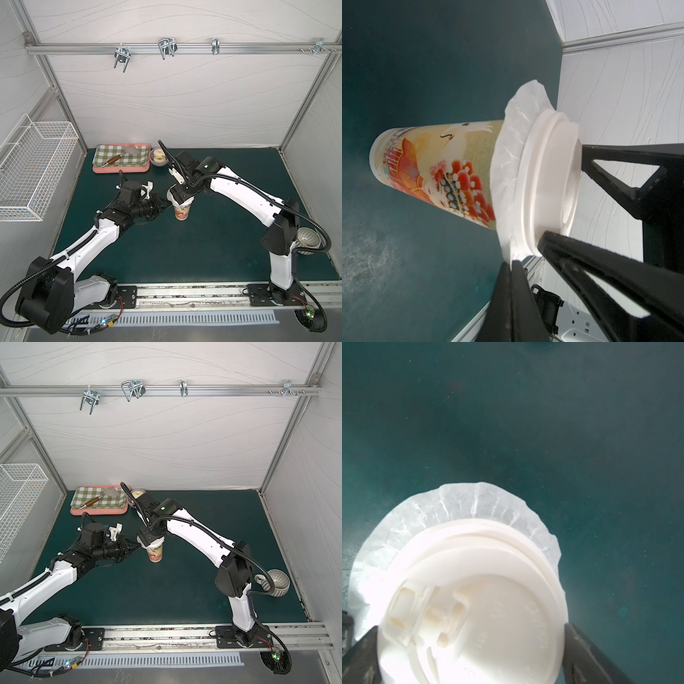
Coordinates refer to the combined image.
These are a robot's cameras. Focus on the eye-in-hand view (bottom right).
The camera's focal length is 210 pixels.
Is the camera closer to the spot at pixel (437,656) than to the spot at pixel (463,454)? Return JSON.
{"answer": true}
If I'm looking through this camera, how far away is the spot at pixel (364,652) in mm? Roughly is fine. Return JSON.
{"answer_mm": 73}
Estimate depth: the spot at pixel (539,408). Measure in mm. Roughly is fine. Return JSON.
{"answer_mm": 290}
